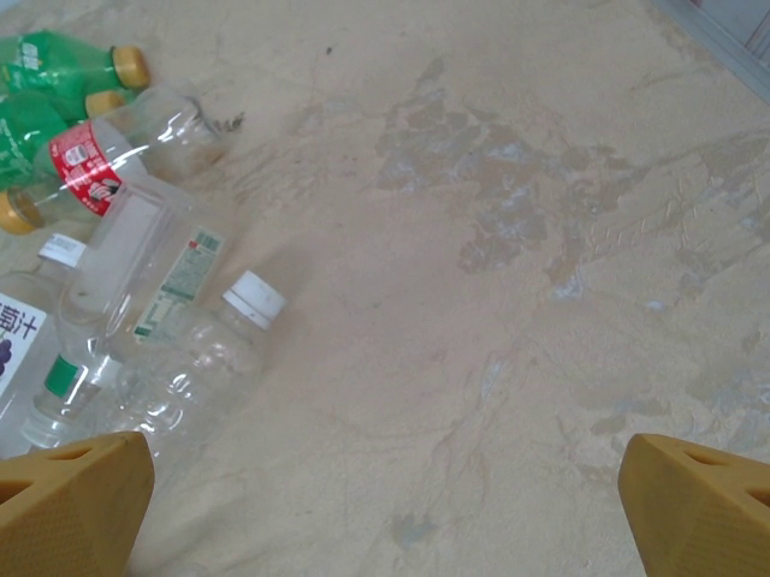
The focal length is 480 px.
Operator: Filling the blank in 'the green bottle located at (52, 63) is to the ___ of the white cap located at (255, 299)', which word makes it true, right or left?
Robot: Left.
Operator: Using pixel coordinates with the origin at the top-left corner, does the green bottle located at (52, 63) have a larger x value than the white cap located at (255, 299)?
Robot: No.
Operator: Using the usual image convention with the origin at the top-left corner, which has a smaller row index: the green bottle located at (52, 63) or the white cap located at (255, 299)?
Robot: The green bottle.
